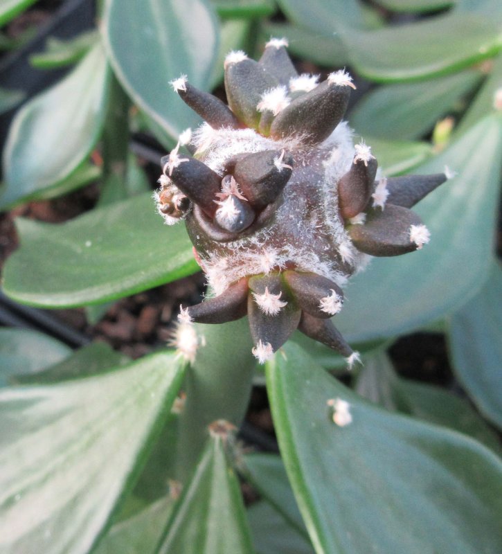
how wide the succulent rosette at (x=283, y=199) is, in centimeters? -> ~3.8 centimeters
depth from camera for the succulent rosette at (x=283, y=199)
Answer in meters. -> ~0.115 meters
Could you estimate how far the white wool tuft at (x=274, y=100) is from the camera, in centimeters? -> ~11.8 centimeters
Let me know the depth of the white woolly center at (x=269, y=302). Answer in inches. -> ~4.4 inches
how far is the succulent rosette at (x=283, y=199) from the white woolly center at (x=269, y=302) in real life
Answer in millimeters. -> ~14 millimeters
